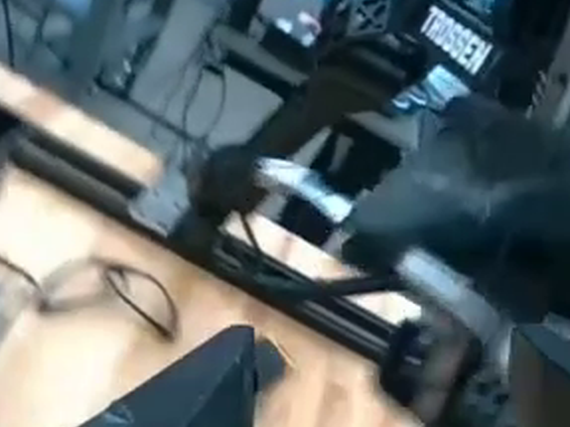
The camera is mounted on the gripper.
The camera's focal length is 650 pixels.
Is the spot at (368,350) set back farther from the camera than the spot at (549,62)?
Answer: yes
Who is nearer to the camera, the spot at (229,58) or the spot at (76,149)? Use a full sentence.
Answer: Measured from the camera, the closer of the spot at (229,58) and the spot at (76,149) is the spot at (76,149).
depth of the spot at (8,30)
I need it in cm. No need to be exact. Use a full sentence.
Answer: Looking through the camera, the spot at (8,30) is about 270 cm away.
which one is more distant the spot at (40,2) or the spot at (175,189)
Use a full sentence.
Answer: Between the spot at (40,2) and the spot at (175,189), the one lying at greater depth is the spot at (40,2).
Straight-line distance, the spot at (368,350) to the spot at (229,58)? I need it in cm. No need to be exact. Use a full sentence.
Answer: The spot at (368,350) and the spot at (229,58) sit about 68 cm from each other.
